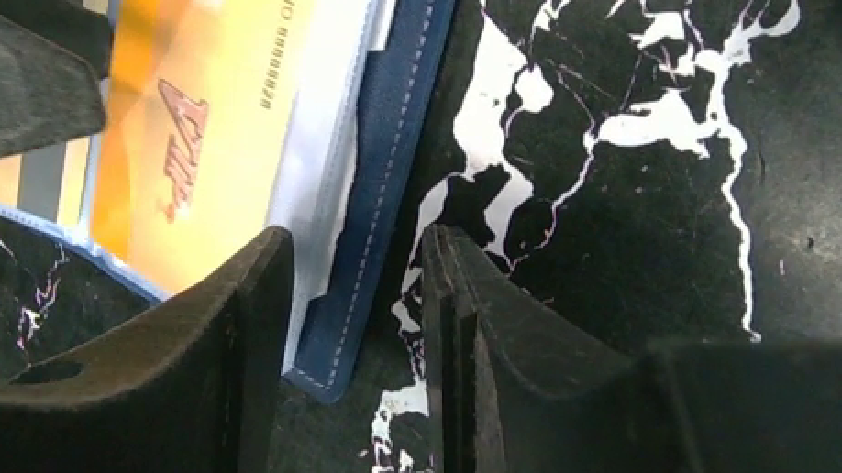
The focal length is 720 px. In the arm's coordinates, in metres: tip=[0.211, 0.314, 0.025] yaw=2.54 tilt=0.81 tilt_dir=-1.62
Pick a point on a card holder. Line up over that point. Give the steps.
Card holder: at (360, 142)
Going straight down, the gripper lands at: (370, 230)
Error right in the picture ≈ -0.001 m
Error up in the picture ≈ 0.020 m
Picture right, in the arm's axes = (cos(yaw), sin(yaw)) = (cos(2.54), sin(2.54)) = (-0.824, 0.566)
Picture up, in the arm's axes = (-sin(yaw), cos(yaw)) = (-0.566, -0.824)
Move = error right · picture right + error up · picture up = -0.001 · (-0.824, 0.566) + 0.020 · (-0.566, -0.824) = (-0.010, -0.017) m
New position = tip + move = (0.211, 0.314) + (-0.010, -0.017) = (0.201, 0.297) m
Distance to move = √((-0.010)² + (-0.017)²) = 0.01972 m
Lined up before moving (within 0.02 m)? 0.01972 < 0.02, so yes
